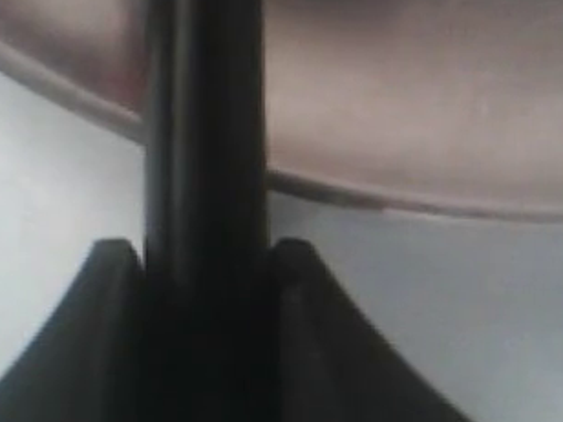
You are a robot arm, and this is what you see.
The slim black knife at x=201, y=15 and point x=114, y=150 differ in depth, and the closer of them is the slim black knife at x=201, y=15.
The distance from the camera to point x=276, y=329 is 11 cm.
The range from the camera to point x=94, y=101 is 13 cm.
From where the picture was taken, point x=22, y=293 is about 15 cm away.
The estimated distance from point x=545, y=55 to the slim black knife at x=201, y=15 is 5 cm.
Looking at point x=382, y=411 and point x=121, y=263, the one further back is point x=121, y=263.
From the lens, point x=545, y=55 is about 13 cm away.
